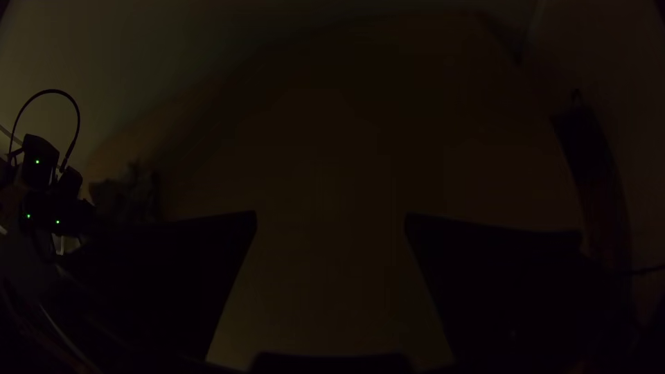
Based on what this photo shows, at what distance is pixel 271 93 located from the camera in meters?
0.337

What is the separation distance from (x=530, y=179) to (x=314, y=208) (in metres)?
0.249

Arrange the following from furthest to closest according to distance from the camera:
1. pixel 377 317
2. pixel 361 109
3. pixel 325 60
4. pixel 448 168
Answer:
pixel 325 60 → pixel 361 109 → pixel 448 168 → pixel 377 317

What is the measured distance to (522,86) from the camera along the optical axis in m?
0.237

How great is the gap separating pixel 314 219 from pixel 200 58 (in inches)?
15.21

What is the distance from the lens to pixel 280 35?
0.390 metres

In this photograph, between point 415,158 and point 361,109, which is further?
point 361,109

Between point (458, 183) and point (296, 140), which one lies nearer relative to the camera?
point (458, 183)

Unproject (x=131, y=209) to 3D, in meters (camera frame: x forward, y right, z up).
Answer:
(0.319, -0.372, -0.096)

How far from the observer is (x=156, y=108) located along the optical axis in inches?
17.24

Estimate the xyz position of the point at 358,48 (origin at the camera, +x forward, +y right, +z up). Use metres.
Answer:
(0.328, 0.041, 0.163)

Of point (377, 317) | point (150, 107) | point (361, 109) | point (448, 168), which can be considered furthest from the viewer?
point (150, 107)

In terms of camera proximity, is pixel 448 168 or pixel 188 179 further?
pixel 188 179

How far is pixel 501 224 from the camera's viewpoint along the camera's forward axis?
0.629ft

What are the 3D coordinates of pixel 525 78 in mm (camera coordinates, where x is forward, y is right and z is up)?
(240, 276, 113)

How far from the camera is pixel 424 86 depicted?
275 mm

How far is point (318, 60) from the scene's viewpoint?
1.109 feet

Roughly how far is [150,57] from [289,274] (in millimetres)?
474

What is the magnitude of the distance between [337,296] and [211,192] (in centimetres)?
21.1

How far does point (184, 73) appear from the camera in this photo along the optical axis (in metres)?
0.412

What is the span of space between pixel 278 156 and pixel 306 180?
0.051m

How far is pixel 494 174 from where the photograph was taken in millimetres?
213

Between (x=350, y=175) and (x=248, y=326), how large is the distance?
0.712 feet
